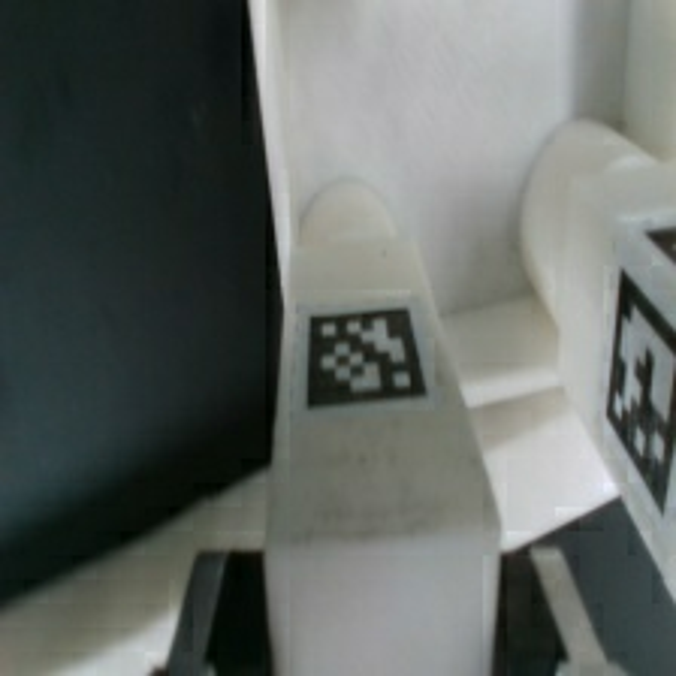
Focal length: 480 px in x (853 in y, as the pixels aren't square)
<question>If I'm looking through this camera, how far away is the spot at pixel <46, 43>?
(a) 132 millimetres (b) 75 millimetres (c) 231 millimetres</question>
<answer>a</answer>
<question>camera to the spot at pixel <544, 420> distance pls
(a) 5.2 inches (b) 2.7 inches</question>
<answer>a</answer>
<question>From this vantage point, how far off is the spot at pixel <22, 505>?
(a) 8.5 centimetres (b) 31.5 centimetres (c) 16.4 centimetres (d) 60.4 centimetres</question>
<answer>c</answer>
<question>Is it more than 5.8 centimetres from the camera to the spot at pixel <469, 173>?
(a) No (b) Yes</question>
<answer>b</answer>
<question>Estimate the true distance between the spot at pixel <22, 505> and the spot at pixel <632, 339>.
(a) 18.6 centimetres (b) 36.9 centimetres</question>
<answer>a</answer>
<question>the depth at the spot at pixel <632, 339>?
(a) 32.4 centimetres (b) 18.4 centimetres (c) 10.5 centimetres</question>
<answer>c</answer>
